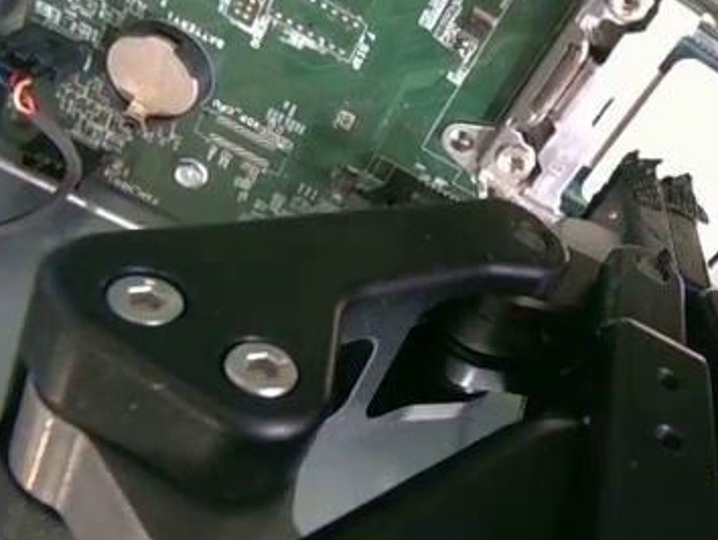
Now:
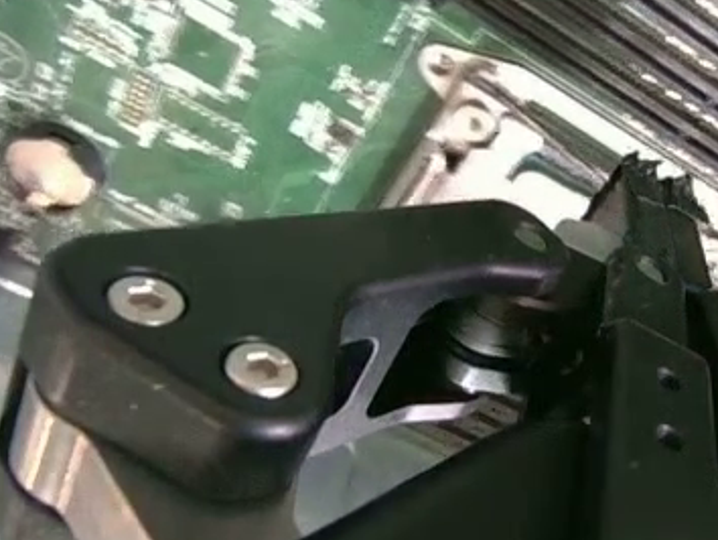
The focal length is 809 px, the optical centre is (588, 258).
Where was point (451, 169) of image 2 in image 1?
[598, 58]
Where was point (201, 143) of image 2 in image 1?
[318, 40]
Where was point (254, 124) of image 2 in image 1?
[377, 17]
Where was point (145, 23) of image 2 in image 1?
out of view
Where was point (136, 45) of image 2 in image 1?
out of view
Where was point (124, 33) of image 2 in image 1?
out of view
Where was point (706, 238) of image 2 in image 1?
out of view
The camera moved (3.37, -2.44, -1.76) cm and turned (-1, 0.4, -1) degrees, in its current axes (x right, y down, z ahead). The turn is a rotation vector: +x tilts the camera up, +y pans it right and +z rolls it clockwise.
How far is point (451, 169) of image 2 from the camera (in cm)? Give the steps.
Same point in image 1: (598, 58)
Lens distortion: small
Corrected for the turn = (598, 58) rotated by (1, -0.4, 1) degrees = (596, 43)
Shift in x = 596 - 451 = 145 px
Pixels from centre = 596 - 588 = 8 px
Depth = (focal length * move right - pixels from centre * move ahead) / shift = (809 * 3.37 - 8 * (-1.76)) / 145 = (2726.33 - (-14.08)) / 145 = 2740.41 / 145 = 18.9 cm
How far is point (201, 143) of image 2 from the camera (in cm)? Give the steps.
Same point in image 1: (318, 40)
Lens distortion: small
Corrected for the turn = (318, 40) rotated by (1, -0.4, 1) degrees = (314, 19)
Shift in y = 19 - 143 = -124 px
Pixels from centre = 19 - 258 = -239 px
Depth = (focal length * move down - pixels from centre * move ahead) / shift = (809 * (-2.44) - (-239) * (-1.76)) / (-124) = (-1973.96 - 420.64) / (-124) = -2394.6 / (-124) = 19.3 cm
